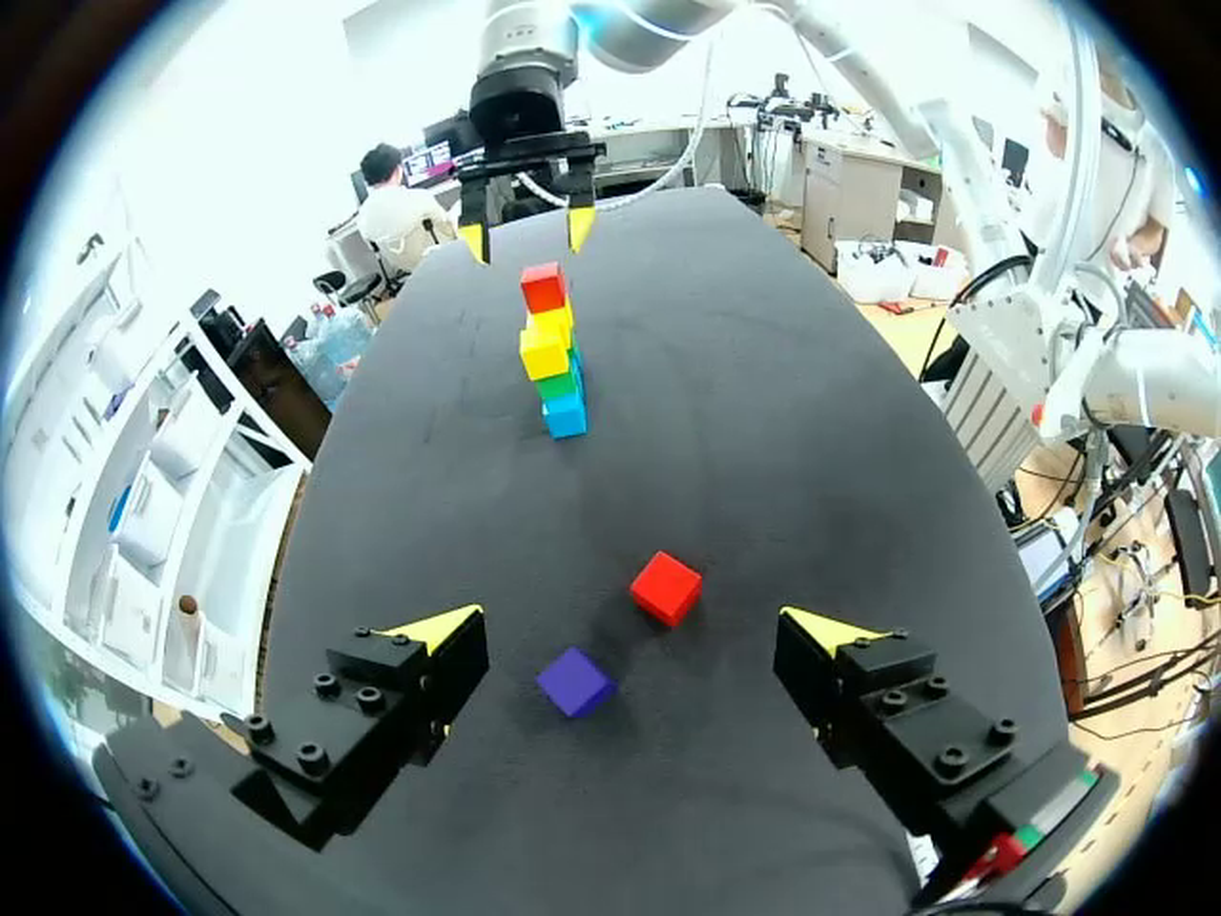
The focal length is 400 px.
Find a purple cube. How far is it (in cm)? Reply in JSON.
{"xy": [575, 682], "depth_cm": 19.6}
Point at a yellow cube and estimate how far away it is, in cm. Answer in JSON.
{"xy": [544, 353], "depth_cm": 28.3}
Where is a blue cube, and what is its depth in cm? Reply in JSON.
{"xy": [565, 418], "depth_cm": 32.5}
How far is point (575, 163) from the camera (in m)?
0.265
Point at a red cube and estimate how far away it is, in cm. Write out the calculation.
Pixel: (668, 586)
Edge pixels: (642, 572), (691, 605)
Size in the image = √((691 - 642)² + (605 - 572)²) = 59 px
Actual size ≈ 3.5 cm
Depth = focal length × actual size / size in the image = 400 × 3.5 / 59 = 23.7 cm
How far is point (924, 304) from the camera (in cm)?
164.4
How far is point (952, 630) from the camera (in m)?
0.190
